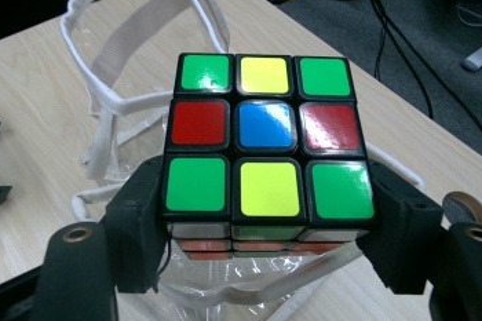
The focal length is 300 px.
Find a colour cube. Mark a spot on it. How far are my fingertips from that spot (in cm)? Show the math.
Where the fingertips would meet: pixel (257, 172), depth ≈ 11.2 cm
Colour cube: pixel (267, 186), depth ≈ 7.4 cm
Ahead = object depth − fingertip depth = 7.4 − 11.2 = -3.8 cm
Right of the fingertips ≈ 0.0 cm
Down from the fingertips ≈ 0.1 cm
Total distance = √(ahead² + right² + down²) = √((-3.8)² + 0.0² + 0.1²) = 3.8 cm
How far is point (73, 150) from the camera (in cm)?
32.9
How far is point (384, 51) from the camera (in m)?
1.332
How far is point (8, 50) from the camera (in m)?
0.394
